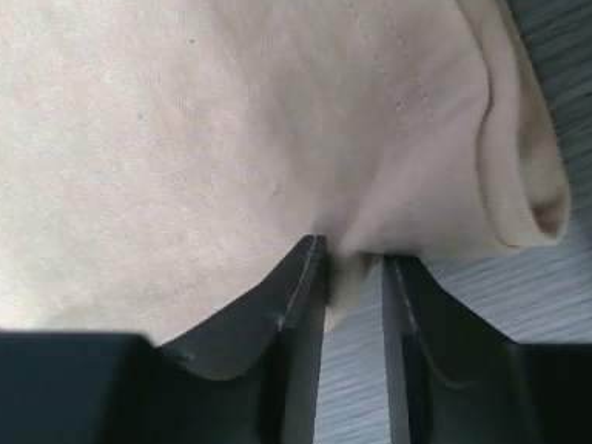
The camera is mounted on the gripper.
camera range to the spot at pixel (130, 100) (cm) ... 15.9
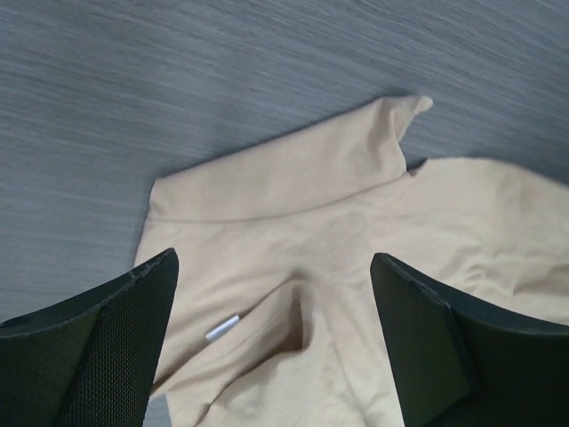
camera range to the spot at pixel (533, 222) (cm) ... 38.8
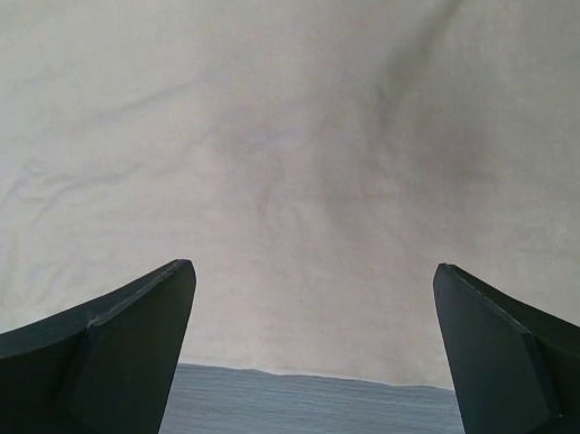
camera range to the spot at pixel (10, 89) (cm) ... 34.7
